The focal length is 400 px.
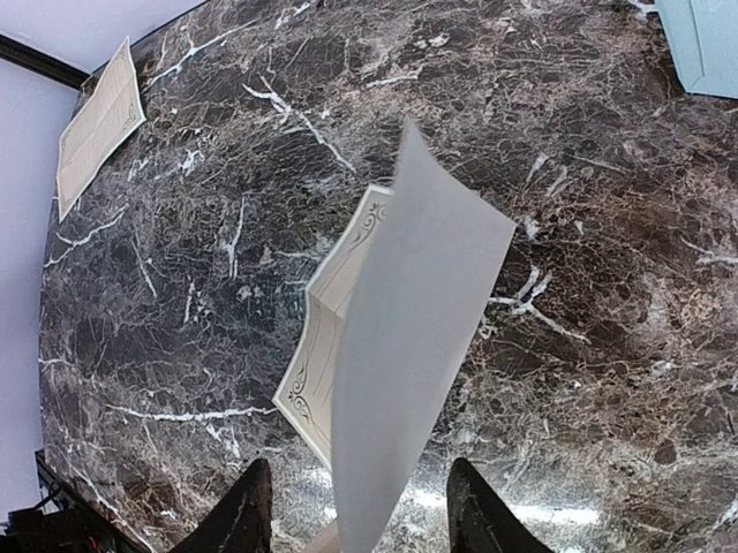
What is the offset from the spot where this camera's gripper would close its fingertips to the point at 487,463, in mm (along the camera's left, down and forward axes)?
(-82, 66, 130)

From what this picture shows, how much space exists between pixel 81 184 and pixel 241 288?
1.254ft

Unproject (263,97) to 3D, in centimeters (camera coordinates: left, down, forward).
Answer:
(8.8, -16.7, 33.3)

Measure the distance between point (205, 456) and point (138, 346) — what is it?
14.3cm

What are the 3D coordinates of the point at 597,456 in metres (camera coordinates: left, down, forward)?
(-0.147, 0.110, 0.194)

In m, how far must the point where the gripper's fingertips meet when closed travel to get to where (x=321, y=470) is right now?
0.203

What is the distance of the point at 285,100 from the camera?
1.053 feet

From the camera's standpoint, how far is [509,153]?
0.238 meters

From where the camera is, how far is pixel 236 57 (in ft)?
1.177

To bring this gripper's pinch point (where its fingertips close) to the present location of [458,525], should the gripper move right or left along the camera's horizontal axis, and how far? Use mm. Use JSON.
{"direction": "right", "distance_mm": 24}

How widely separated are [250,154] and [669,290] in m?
0.338

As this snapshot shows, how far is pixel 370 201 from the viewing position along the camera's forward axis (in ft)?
0.904

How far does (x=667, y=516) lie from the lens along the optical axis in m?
0.166

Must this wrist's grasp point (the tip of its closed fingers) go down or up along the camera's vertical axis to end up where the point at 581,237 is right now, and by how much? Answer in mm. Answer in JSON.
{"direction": "up", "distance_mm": 76}

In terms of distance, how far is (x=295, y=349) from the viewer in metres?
0.290

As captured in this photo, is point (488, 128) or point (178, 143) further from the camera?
point (178, 143)

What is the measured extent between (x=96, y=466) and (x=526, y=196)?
580 millimetres

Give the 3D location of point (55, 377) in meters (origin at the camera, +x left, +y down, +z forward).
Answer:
(0.467, 0.154, 0.474)

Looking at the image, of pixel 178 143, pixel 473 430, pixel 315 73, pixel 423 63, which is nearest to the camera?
pixel 473 430

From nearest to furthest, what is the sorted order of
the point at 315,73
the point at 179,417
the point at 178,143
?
the point at 315,73
the point at 179,417
the point at 178,143

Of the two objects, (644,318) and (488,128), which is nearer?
(644,318)

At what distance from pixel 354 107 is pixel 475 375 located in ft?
0.707

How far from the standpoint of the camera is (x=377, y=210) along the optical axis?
10.70 inches

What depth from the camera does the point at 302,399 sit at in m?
0.283

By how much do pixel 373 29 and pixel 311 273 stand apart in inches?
8.42

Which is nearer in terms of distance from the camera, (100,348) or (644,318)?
(644,318)

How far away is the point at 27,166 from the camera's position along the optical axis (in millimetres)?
513
